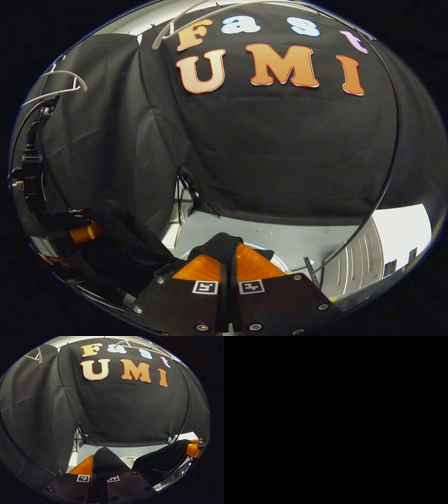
Give me the depth of the point at 121,404. Give it in cm. Leave out the unit.
82.5
What is the range offset of the point at 119,425 behind the point at 45,454 in cm? Leave out the unit.
54.5
Has the point at 95,380 got more than 40 cm of space between it and the camera? Yes or no?
Yes.
which one closer to camera, the point at 135,388 or the point at 137,426?
point at 135,388
The point at 137,426 is how far from the point at 119,425 in cm? Leave out the unit.
25.1
What's the depth of the point at 154,398 in this frame in cm? Leave out the unit.
77.9
In the actual world, the point at 135,388 is how far from the point at 95,380 in cm? Leave out the unit.
44.0
